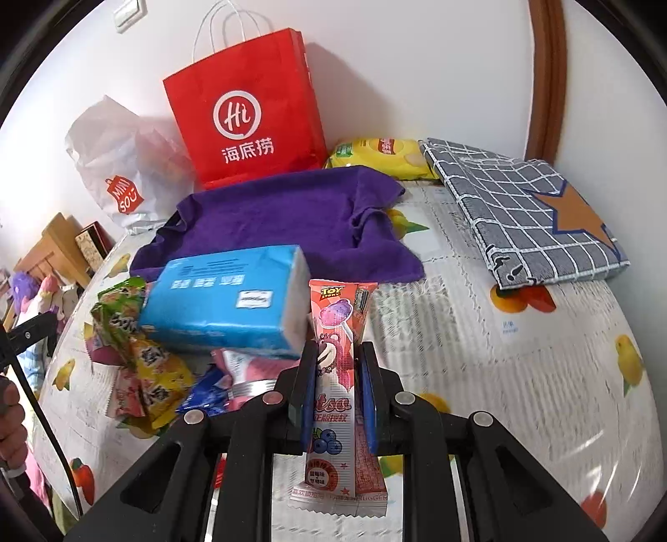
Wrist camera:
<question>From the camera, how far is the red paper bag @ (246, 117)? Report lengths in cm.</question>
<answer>31.3 centimeters from the camera.</answer>
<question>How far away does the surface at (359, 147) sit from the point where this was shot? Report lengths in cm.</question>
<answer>Roughly 39.2 centimeters.</answer>
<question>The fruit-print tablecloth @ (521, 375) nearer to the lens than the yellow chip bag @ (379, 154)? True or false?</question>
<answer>true</answer>
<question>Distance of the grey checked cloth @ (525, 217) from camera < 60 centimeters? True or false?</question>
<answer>true</answer>
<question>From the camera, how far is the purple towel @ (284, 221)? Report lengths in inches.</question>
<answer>13.6 inches or so.</answer>
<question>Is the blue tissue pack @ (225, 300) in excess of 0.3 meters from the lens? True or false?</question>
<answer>false</answer>
